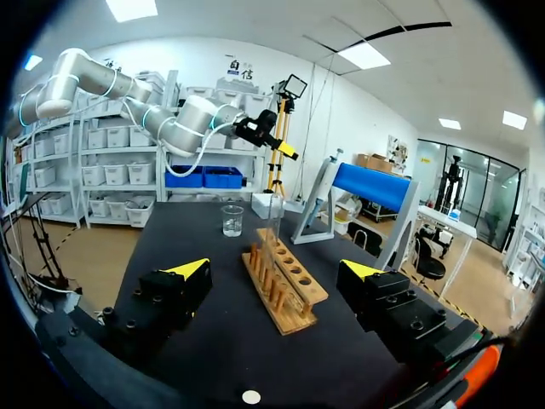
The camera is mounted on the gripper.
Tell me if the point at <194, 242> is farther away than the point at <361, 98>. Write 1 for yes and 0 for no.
0
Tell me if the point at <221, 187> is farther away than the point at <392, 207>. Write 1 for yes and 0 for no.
1
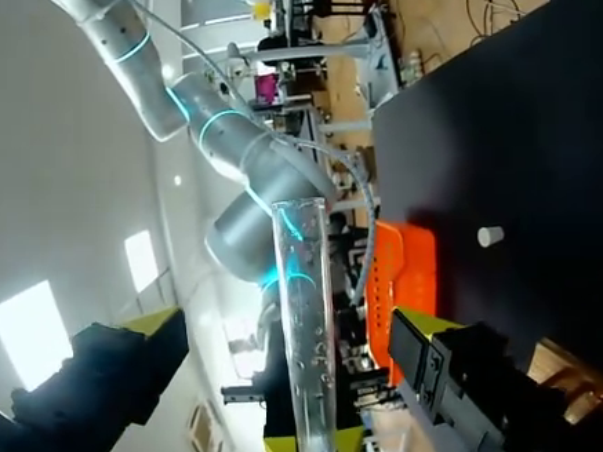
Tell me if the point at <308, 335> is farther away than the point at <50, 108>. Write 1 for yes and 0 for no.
0
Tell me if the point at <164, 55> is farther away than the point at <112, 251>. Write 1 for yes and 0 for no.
1
